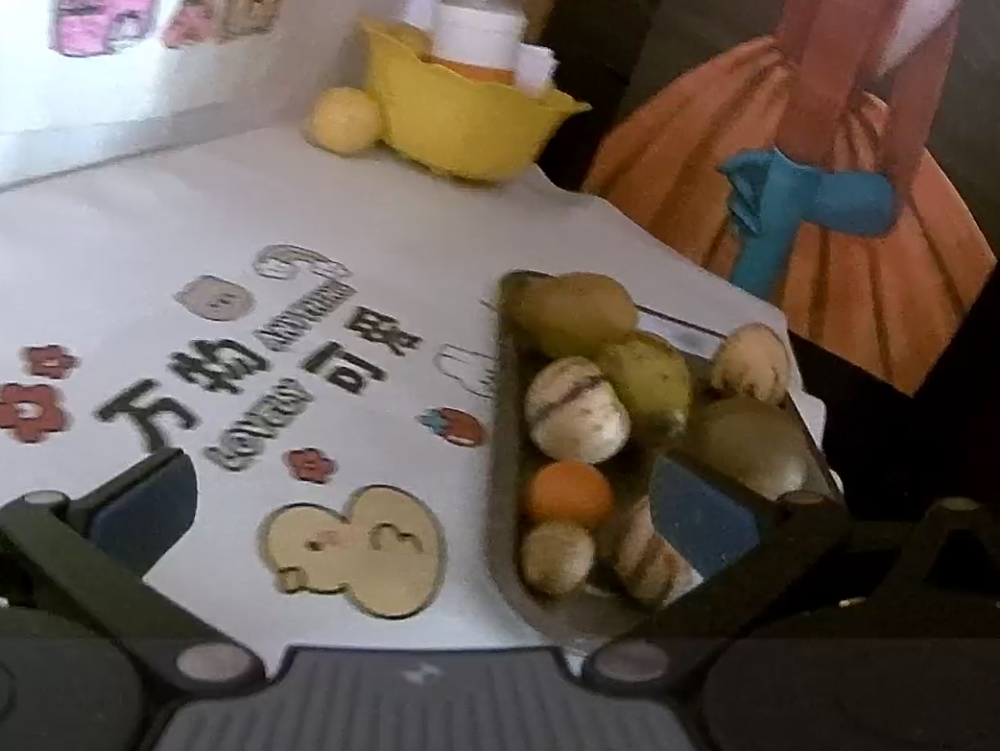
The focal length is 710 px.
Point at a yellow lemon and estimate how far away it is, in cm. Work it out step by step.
Position in the image: (345, 117)
Edges: (312, 109), (380, 132)
Apparent size = sqrt((380 - 312)**2 + (132 - 109)**2) = 72 px
True size ~ 6.0 cm
Distance from the camera = focal length * true size / apparent size = 710 * 6.0 / 72 = 59.2 cm
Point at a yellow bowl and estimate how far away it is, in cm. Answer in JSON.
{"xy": [472, 130], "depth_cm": 59.2}
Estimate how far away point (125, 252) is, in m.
0.340
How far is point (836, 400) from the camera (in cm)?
93.1
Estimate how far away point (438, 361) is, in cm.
36.4
